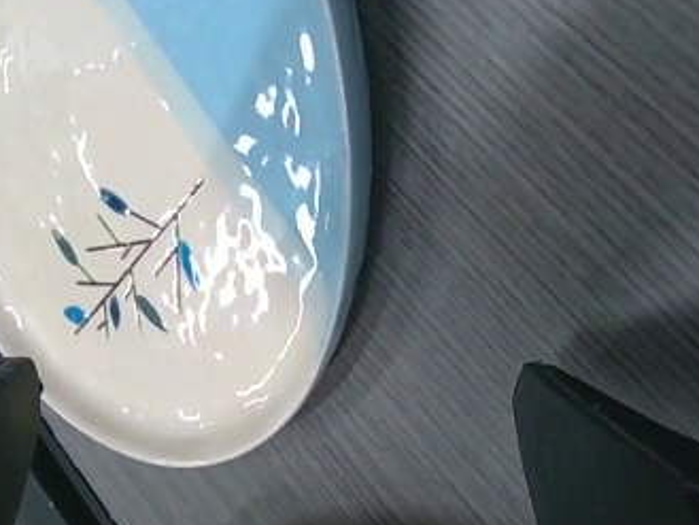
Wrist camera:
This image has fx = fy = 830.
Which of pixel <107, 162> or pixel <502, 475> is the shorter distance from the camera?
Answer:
pixel <502, 475>
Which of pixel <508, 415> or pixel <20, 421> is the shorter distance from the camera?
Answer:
pixel <20, 421>
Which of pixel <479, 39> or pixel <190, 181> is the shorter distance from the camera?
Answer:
pixel <479, 39>
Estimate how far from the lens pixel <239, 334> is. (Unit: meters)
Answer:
0.201
